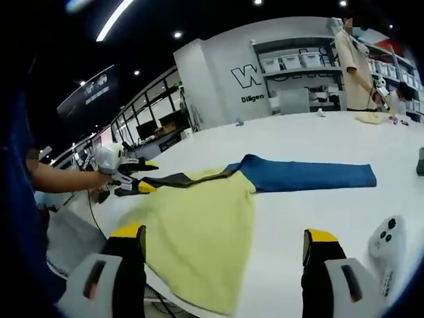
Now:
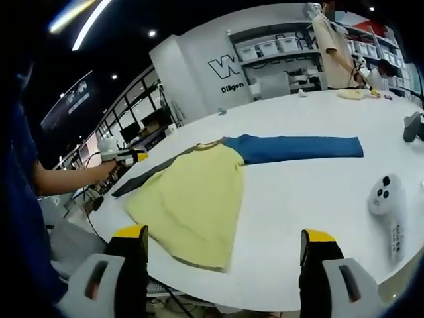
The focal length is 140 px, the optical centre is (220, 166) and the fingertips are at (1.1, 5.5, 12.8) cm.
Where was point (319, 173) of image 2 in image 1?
[329, 206]
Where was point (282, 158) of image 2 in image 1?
[296, 187]
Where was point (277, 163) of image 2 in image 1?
[290, 193]
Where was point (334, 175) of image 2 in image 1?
[343, 209]
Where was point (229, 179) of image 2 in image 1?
[237, 210]
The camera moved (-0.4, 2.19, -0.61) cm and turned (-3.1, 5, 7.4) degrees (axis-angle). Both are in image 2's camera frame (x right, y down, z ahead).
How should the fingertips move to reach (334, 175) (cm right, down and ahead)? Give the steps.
In image 1: (343, 209)
Lens distortion: too large to triangulate
Depth by eye ≈ 19.4 cm
Right of the camera ≈ 20.9 cm
Down from the camera ≈ 1.6 cm
From the fingertips = (right, down, depth) - fingertips = (20.9, 1.6, 19.4) - (1.1, 5.5, 12.8) = (19.8, -3.9, 6.6) cm
If I closed now, would that point be between the fingertips? no
